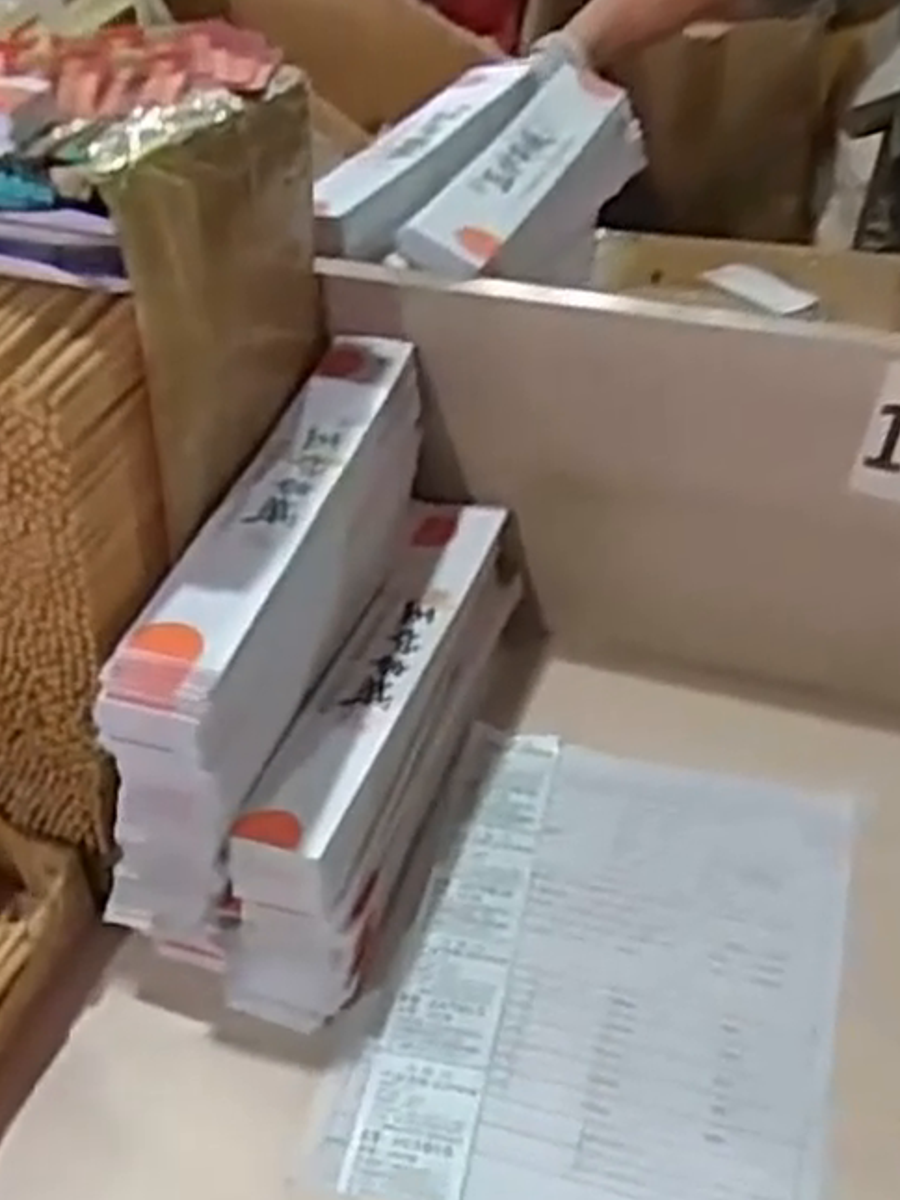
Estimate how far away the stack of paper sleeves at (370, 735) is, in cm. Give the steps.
Endpoints: (470, 506), (251, 1014)
Real span ≈ 28.2 cm
Span in the image = √((470 - 251)² + (1014 - 506)²) = 553 px
Focal length ≈ 1270 px
Depth = focal length × real span / span in the image = 1270 × 28.2 / 553 = 64.8 cm
